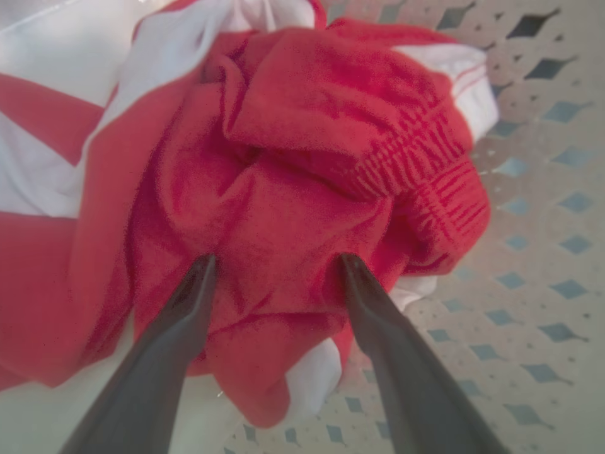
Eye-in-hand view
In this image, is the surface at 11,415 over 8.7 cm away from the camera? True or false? True.
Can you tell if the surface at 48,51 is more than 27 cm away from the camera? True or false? False.
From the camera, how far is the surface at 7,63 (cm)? Approx. 12.4 cm.
